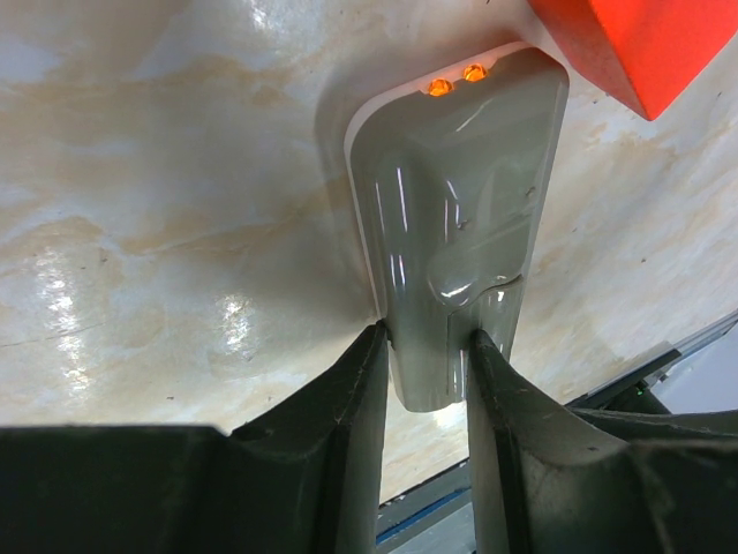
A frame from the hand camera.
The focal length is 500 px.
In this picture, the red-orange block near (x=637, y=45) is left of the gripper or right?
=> right
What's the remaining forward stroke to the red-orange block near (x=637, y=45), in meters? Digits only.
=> 0.006
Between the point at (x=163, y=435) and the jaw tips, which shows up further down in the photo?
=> the point at (x=163, y=435)
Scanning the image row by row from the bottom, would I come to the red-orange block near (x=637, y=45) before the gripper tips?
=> no
